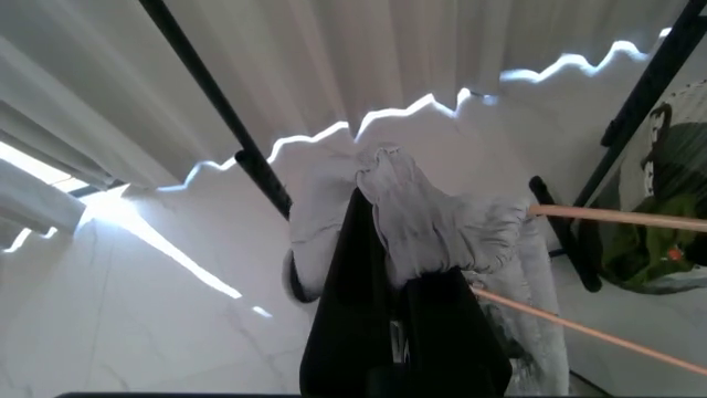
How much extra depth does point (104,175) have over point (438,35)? 0.30 m
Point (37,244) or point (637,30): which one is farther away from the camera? point (37,244)
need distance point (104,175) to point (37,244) 0.46 m
